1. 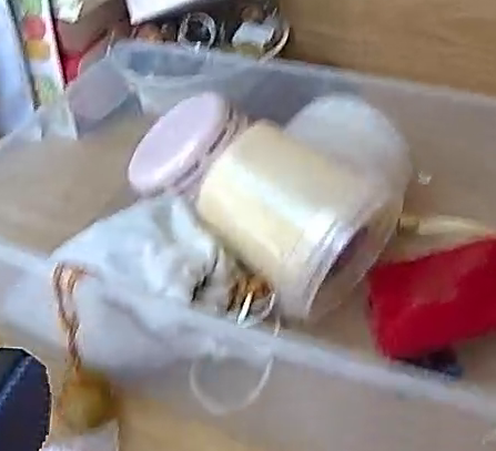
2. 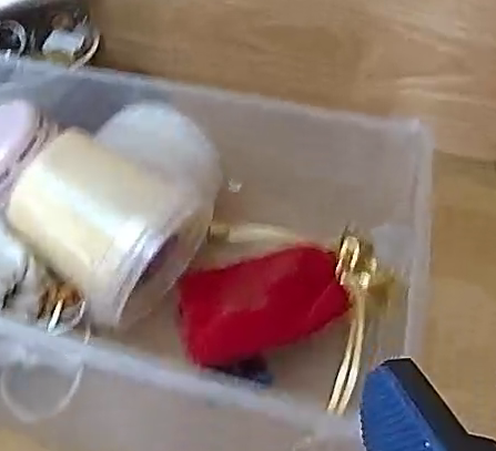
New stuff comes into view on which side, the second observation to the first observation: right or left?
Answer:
Left.
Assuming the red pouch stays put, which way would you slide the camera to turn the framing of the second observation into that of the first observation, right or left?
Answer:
Left.
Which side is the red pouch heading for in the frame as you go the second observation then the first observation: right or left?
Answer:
Right.
